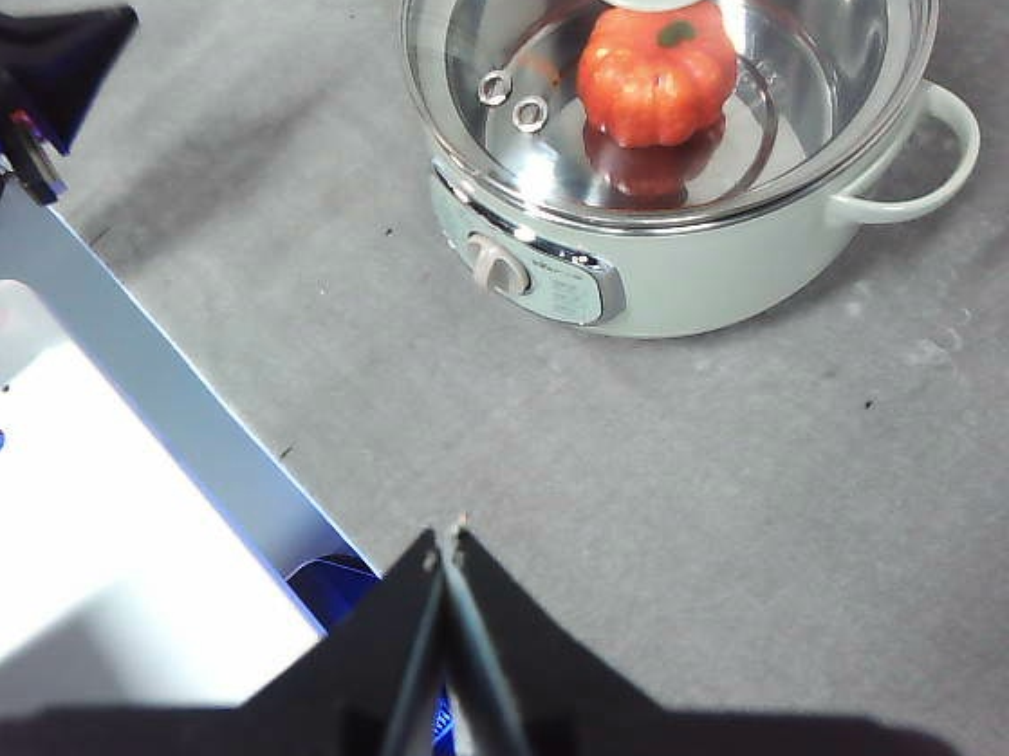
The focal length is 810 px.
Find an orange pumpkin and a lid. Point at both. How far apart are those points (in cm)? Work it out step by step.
Orange pumpkin: pixel (657, 71), depth ≈ 41.0 cm
Lid: pixel (831, 35), depth ≈ 41.5 cm
Gap in the image plane ≈ 9.1 cm
Depth gap = 41.5 − 41.0 = 0.5 cm
Straight-line distance = √(gap in the image plane² + depth gap²) = √(9.1² + 0.5²) = 9.1 cm
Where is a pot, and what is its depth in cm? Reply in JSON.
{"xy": [553, 231], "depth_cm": 36.7}
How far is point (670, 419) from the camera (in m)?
0.46
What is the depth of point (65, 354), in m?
0.55
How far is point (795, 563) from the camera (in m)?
0.42
